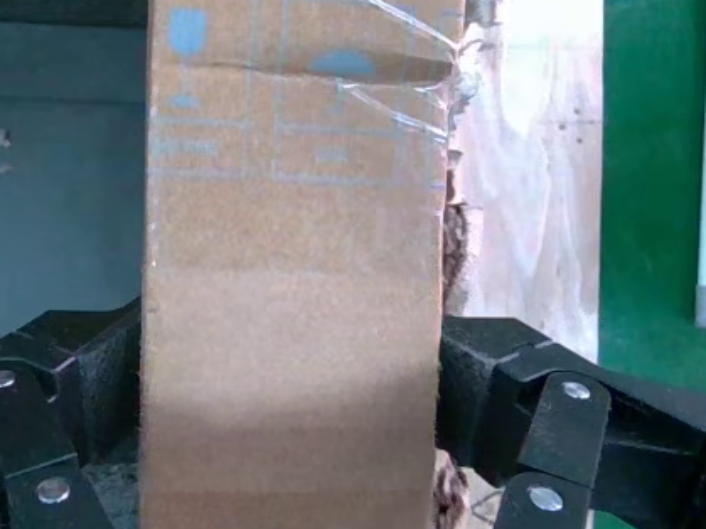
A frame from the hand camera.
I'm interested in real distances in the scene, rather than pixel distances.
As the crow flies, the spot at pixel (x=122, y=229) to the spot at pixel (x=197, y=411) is 29.9 cm.
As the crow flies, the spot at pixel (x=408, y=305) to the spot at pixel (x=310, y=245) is 2.0 cm.
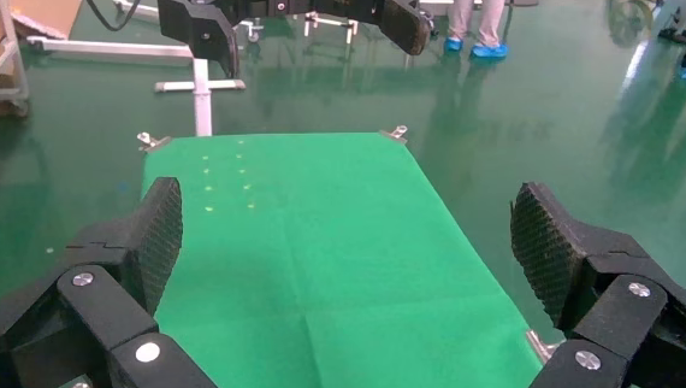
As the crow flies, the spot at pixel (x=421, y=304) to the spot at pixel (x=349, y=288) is 10.2 cm.
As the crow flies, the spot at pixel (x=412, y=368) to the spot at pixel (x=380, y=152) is 50.2 cm.
